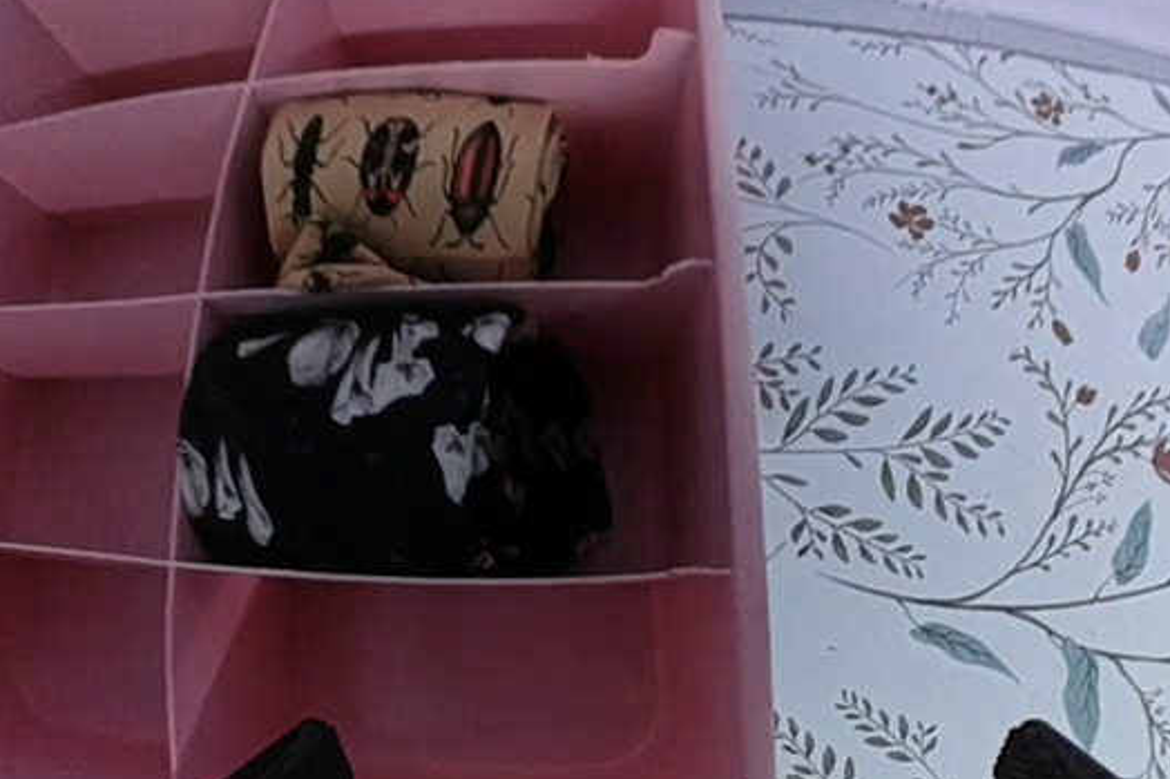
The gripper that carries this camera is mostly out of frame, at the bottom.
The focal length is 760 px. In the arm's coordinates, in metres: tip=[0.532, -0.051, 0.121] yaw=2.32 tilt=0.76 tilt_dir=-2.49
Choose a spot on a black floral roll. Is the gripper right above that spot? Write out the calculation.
Black floral roll: at (367, 443)
Spot straight below the gripper: (636, 701)
Error right in the picture ≈ -0.054 m
Error up in the picture ≈ 0.052 m
Picture right, in the arm's axes = (cos(yaw), sin(yaw)) = (cos(2.32), sin(2.32)) = (-0.681, 0.732)
Picture up, in the arm's axes = (-sin(yaw), cos(yaw)) = (-0.732, -0.681)
Move = error right * picture right + error up * picture up = -0.054 * (-0.681, 0.732) + 0.052 * (-0.732, -0.681) = (-0.001, -0.075) m
Goal = tip + move = (0.532, -0.051) + (-0.001, -0.075) = (0.531, -0.126) m
Distance to move = sqrt((-0.001)^2 + (-0.075)^2) = 0.075 m
Lined up (within 0.02 m)? 0.075 >= 0.02, so no
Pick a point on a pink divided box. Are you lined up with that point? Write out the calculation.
Pink divided box: at (559, 735)
Spot straight below the gripper: (636, 701)
Error right in the picture ≈ -0.021 m
Error up in the picture ≈ -0.011 m
Picture right, in the arm's axes = (cos(yaw), sin(yaw)) = (cos(2.32), sin(2.32)) = (-0.681, 0.732)
Picture up, in the arm's axes = (-sin(yaw), cos(yaw)) = (-0.732, -0.681)
Move = error right * picture right + error up * picture up = -0.021 * (-0.681, 0.732) + (-0.011) * (-0.732, -0.681) = (0.022, -0.008) m
Goal = tip + move = (0.532, -0.051) + (0.022, -0.008) = (0.554, -0.059) m
Distance to move = sqrt(0.022^2 + (-0.008)^2) = 0.023 m
Lined up (within 0.02 m)? 0.023 >= 0.02, so no
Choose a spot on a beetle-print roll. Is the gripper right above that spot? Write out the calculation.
Beetle-print roll: at (391, 188)
Spot straight below the gripper: (636, 701)
Error right in the picture ≈ -0.058 m
Error up in the picture ≈ 0.110 m
Picture right, in the arm's axes = (cos(yaw), sin(yaw)) = (cos(2.32), sin(2.32)) = (-0.681, 0.732)
Picture up, in the arm's axes = (-sin(yaw), cos(yaw)) = (-0.732, -0.681)
Move = error right * picture right + error up * picture up = -0.058 * (-0.681, 0.732) + 0.110 * (-0.732, -0.681) = (-0.041, -0.117) m
Goal = tip + move = (0.532, -0.051) + (-0.041, -0.117) = (0.491, -0.168) m
Distance to move = sqrt((-0.041)^2 + (-0.117)^2) = 0.124 m
Lined up (within 0.02 m)? 0.124 >= 0.02, so no
